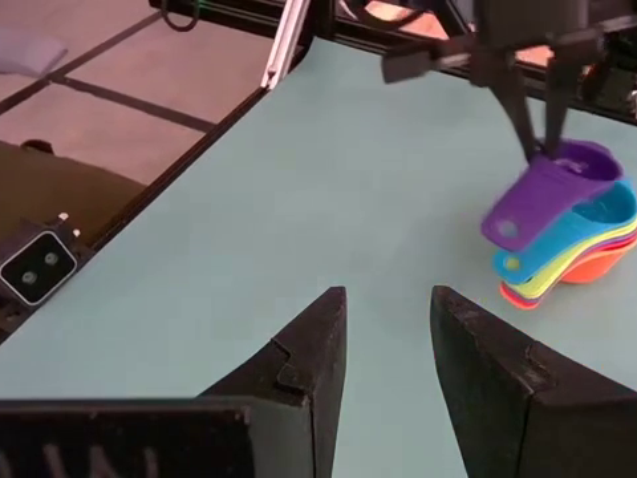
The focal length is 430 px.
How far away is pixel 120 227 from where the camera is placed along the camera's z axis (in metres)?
0.385

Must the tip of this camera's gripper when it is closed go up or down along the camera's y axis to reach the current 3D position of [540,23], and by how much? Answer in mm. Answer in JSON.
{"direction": "up", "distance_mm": 135}

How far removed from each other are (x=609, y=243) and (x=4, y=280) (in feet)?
1.344

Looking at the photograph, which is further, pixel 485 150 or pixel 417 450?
pixel 485 150

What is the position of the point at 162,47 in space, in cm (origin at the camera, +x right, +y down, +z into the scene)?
(-74.5, -92.5, 215.5)

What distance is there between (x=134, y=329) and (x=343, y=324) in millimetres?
275

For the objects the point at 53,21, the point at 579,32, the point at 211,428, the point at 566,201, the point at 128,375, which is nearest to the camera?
the point at 211,428

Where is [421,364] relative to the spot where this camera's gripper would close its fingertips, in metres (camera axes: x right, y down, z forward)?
(0.052, 0.069, 0.191)

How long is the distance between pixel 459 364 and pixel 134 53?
2387mm

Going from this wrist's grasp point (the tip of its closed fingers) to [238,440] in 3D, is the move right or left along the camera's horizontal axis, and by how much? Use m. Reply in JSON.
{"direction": "left", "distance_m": 0.027}

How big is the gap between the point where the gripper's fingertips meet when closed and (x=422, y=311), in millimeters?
228

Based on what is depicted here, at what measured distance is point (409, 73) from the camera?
270 millimetres

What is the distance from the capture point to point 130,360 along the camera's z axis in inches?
12.18

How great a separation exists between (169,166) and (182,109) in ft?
4.985

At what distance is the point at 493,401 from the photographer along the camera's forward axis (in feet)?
0.225

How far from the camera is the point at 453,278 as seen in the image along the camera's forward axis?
34.3cm

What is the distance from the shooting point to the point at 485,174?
41.7 centimetres

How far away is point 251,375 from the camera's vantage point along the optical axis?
0.214 ft

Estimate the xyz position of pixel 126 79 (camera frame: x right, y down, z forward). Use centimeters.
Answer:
(-83.6, -70.3, 197.7)

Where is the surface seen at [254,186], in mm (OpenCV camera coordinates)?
(-59, -49, 416)

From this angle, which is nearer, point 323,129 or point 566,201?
point 566,201

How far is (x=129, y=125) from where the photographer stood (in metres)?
1.765

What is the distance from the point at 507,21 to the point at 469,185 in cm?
19.7

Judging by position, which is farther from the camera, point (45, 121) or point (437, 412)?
point (45, 121)

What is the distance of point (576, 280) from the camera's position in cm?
32.6

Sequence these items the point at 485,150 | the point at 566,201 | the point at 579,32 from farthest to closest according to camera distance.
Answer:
the point at 485,150 → the point at 566,201 → the point at 579,32

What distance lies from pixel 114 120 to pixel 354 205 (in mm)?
1677
